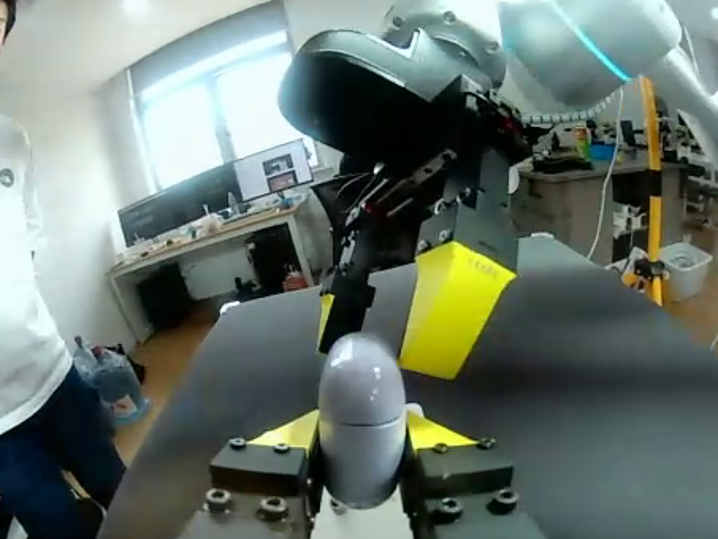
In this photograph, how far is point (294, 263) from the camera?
233.9cm

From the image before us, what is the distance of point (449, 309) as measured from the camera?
9.2 cm

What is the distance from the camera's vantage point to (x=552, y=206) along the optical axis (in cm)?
131.8

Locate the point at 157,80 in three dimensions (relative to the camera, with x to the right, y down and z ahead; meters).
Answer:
(-1.885, -1.817, 2.353)

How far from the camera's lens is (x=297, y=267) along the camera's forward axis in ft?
7.600

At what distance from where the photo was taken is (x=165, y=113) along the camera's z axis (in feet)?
8.286

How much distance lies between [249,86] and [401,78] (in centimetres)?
299.9

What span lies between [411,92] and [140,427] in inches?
80.08

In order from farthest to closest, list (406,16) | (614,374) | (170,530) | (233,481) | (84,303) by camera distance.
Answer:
(84,303), (614,374), (170,530), (406,16), (233,481)

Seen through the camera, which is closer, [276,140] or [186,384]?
[186,384]

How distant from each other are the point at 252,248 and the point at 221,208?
470mm

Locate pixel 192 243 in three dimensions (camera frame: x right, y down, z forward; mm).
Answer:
(-1137, -190, 2083)

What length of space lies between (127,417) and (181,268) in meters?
1.705

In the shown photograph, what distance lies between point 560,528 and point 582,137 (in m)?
1.736

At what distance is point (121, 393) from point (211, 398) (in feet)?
5.499

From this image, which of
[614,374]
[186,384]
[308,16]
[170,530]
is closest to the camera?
[170,530]

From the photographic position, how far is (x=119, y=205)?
2487 mm

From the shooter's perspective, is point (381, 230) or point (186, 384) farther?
point (186, 384)

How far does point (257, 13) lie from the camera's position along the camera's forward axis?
2.184 m

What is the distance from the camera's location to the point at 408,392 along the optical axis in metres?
0.315

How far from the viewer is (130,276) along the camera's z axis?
2.507 metres

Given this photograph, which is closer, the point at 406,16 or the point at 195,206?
the point at 406,16

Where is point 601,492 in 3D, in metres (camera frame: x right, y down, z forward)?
(0.172, 0.153, 0.147)
